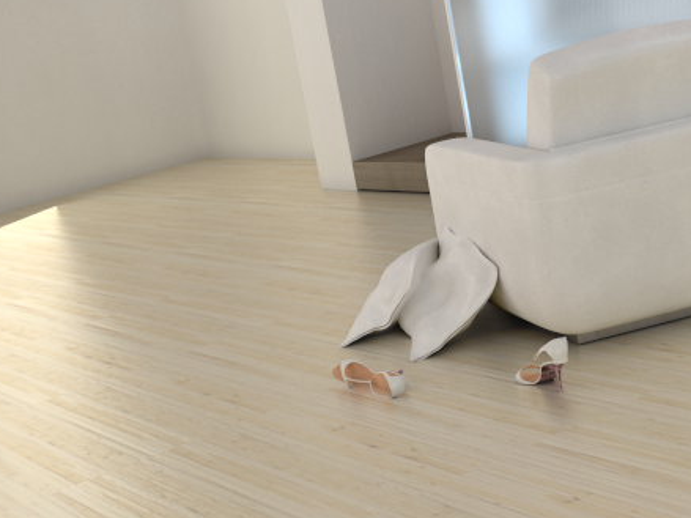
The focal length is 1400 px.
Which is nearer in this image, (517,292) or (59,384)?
(517,292)

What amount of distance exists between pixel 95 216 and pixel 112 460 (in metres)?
4.87

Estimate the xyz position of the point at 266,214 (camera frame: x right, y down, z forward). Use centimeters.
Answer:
(-42, -23, 742)

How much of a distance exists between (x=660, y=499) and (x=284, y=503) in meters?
0.88

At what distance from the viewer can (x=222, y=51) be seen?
9.85 m

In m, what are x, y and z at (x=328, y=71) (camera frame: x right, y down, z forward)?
(-0.10, -1.01, 7.54)

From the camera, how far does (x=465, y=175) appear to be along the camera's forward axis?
4.37m

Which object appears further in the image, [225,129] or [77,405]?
[225,129]

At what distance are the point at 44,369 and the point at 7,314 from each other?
47.0 inches

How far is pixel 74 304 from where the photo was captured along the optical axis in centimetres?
606

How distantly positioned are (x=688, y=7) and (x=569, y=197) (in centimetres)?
187

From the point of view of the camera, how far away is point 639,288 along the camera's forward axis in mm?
4027

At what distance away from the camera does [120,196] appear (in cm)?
929

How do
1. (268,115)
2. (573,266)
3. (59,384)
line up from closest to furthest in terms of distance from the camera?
(573,266)
(59,384)
(268,115)

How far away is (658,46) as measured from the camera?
401cm

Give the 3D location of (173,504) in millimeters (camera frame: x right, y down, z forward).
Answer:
(-426, 610, 3438)

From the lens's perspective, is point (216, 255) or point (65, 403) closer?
point (65, 403)

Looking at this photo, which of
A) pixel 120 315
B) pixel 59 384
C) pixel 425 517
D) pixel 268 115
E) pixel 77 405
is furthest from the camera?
pixel 268 115

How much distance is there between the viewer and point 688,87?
408 centimetres

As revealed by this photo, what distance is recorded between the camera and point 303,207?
24.4 feet

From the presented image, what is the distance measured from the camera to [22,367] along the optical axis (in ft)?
16.8

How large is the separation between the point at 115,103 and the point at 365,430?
6736mm

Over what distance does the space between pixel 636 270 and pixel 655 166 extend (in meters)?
0.30
